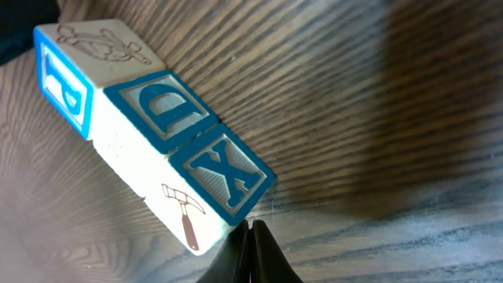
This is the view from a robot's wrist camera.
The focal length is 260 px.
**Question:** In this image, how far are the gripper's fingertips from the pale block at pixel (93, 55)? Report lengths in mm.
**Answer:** That's about 82 millimetres.

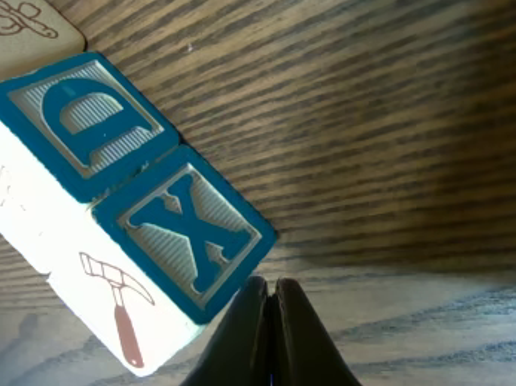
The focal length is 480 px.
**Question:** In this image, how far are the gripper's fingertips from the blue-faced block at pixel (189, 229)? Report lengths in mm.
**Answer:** That's about 22 millimetres.

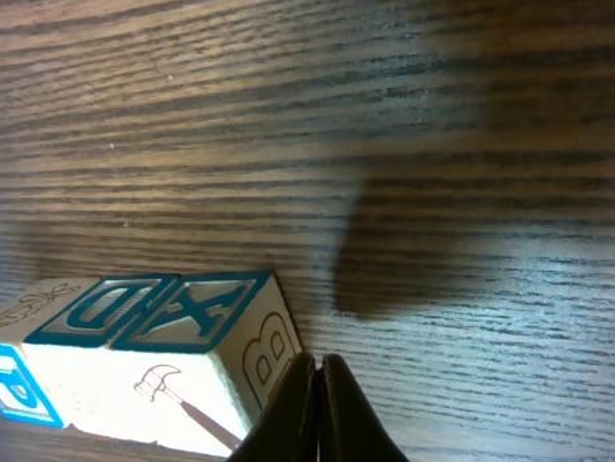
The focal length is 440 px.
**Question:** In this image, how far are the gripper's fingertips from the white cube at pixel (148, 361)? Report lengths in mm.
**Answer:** That's about 35 millimetres.

